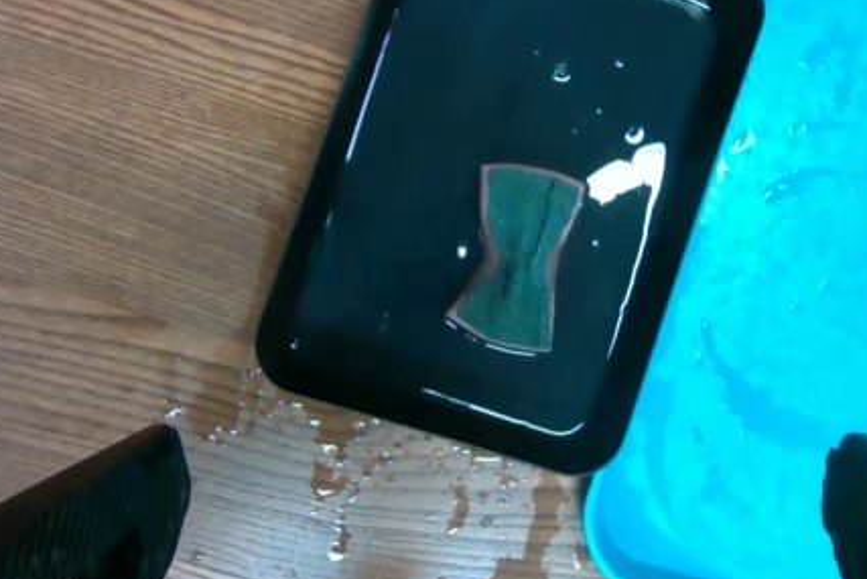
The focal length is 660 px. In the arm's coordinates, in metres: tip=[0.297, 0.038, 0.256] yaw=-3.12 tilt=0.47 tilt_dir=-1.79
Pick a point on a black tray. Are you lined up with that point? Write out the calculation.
Black tray: pixel (561, 27)
Where the gripper would land: (448, 289)
Gap right in the image ≈ 0.060 m
Gap up in the image ≈ 0.142 m
Image right, in the arm's axes = (cos(yaw), sin(yaw)) = (cos(-3.12), sin(-3.12)) = (-1.000, -0.022)
Image up, in the arm's axes = (-sin(yaw), cos(yaw)) = (0.022, -1.000)
Move = gap right · image right + gap up · image up = 0.060 · (-1.000, -0.022) + 0.142 · (0.022, -1.000) = (-0.057, -0.143) m
Goal = tip + move = (0.297, 0.038) + (-0.057, -0.143) = (0.240, -0.105) m
Distance to move = √((-0.057)² + (-0.143)²) = 0.154 m
Lined up (within 0.02 m)? 0.154 ≥ 0.02, so no
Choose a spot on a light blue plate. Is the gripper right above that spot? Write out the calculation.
Light blue plate: pixel (863, 319)
Where the gripper would land: (448, 289)
Gap right in the image ≈ 0.240 m
Gap up in the image ≈ -0.018 m
Image right, in the arm's axes = (cos(yaw), sin(yaw)) = (cos(-3.12), sin(-3.12)) = (-1.000, -0.022)
Image up, in the arm's axes = (-sin(yaw), cos(yaw)) = (0.022, -1.000)
Move = gap right · image right + gap up · image up = 0.240 · (-1.000, -0.022) + (-0.018) · (0.022, -1.000) = (-0.240, 0.013) m
Goal = tip + move = (0.297, 0.038) + (-0.240, 0.013) = (0.057, 0.051) m
Distance to move = √((-0.240)² + 0.013²) = 0.240 m
Lined up (within 0.02 m)? 0.240 ≥ 0.02, so no
